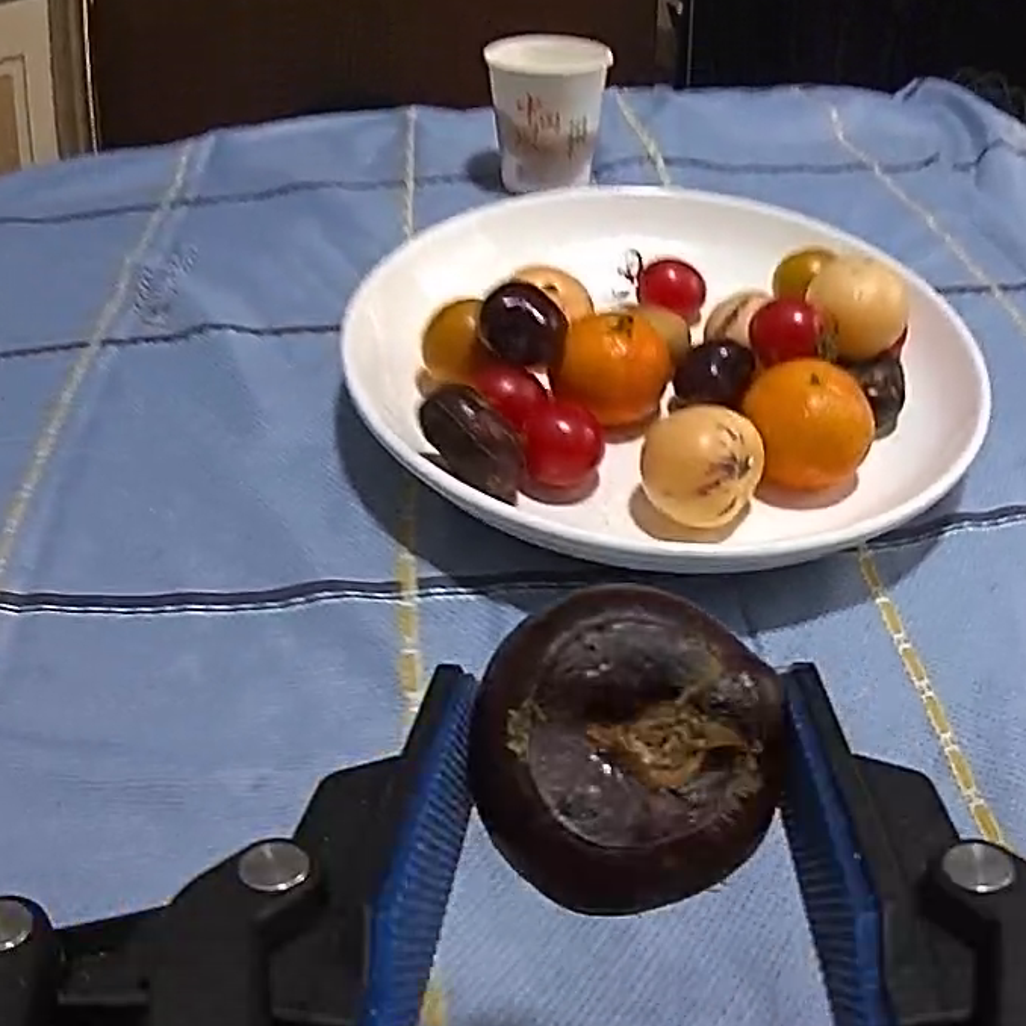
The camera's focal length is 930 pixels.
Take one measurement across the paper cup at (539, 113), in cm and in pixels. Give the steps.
Physical size ~ 5.8 cm
Opposite edges: (495, 113), (598, 113)
Apparent size = 598 - 495 = 103 px
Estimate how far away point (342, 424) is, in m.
0.359
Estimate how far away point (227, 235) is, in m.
0.481
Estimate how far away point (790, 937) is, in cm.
21.3
